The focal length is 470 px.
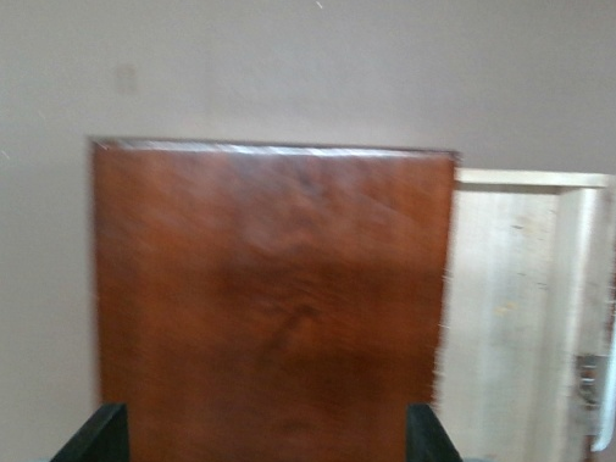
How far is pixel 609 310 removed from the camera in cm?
36.1

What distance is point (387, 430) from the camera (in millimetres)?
350

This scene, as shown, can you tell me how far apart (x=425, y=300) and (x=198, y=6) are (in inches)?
15.66

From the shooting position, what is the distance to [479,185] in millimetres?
411

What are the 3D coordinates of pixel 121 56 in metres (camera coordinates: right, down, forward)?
(-0.207, -0.194, 0.521)

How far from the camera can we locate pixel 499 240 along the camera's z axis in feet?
1.377

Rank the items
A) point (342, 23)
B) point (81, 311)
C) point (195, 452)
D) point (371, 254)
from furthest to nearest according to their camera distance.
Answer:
point (81, 311)
point (342, 23)
point (195, 452)
point (371, 254)

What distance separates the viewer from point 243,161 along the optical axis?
0.326 metres

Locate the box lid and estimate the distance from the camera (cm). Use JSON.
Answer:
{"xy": [268, 332], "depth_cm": 34.1}

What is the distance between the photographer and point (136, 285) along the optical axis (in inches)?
13.32

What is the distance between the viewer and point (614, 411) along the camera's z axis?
56.5cm

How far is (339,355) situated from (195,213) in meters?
0.145

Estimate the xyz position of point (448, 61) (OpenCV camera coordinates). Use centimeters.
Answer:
(15.2, -18.3, 51.7)

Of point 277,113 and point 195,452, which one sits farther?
point 277,113

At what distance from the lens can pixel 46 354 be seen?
0.566m

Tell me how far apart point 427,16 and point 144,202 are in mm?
369

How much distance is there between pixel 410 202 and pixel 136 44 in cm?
37.3

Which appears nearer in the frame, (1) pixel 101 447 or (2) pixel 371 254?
(1) pixel 101 447
